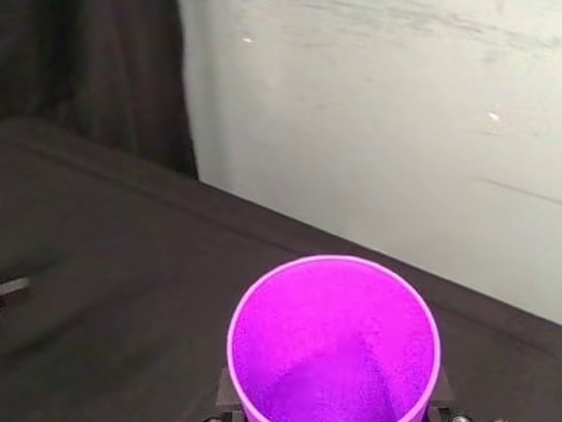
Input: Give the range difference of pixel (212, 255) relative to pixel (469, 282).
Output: -10.6 inches
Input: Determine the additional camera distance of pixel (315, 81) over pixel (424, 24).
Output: 6.0 inches
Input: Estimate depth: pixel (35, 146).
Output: 29.4 inches
